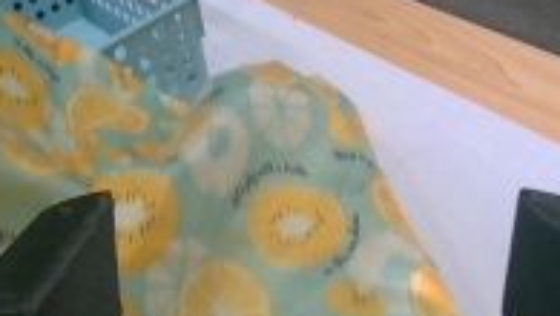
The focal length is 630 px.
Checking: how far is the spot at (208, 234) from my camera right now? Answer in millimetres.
282
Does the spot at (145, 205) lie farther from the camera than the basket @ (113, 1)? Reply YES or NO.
NO
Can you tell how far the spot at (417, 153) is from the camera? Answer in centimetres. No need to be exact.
38
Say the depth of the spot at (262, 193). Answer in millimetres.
299
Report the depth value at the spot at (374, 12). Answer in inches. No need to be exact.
21
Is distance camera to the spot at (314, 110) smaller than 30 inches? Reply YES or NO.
YES
